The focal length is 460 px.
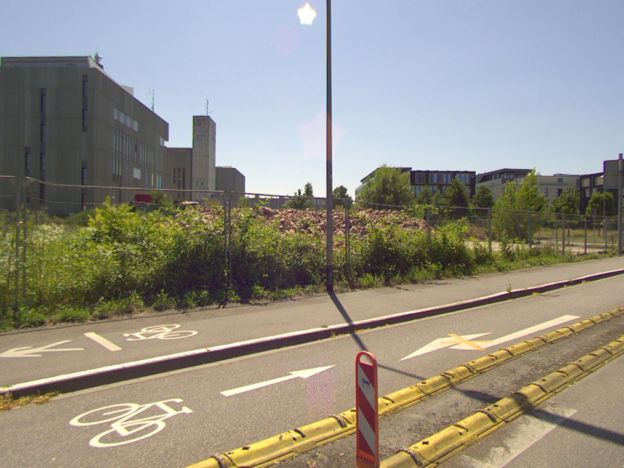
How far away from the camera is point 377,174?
58992 mm

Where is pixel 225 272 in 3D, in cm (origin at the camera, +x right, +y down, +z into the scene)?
(-166, 71, 874)

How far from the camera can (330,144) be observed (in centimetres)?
986

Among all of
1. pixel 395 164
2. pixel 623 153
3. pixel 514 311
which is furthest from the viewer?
pixel 395 164

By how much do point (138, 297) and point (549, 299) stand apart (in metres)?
8.63

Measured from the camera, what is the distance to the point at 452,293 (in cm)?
1023

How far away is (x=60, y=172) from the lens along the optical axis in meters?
66.4

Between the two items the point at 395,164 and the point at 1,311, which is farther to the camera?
the point at 395,164

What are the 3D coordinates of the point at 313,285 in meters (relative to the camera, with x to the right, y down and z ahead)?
(0.02, 1.05, 9.80)

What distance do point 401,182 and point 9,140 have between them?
189 feet

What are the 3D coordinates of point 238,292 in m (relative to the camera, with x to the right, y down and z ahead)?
(-1.36, 1.04, 8.40)

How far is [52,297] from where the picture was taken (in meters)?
6.76

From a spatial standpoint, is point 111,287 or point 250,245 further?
point 250,245

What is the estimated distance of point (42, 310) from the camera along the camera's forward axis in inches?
251

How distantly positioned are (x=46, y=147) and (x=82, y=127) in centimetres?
608

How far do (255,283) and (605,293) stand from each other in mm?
8543

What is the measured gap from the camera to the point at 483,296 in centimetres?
1000

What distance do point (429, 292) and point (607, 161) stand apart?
2076 centimetres

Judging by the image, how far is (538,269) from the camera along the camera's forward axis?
52.0 ft

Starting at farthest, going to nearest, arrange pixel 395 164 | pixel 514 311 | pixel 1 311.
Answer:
pixel 395 164
pixel 514 311
pixel 1 311

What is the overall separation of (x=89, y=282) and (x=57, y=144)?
69970 mm

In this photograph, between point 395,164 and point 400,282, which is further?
point 395,164

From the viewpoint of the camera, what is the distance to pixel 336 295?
9.36 m
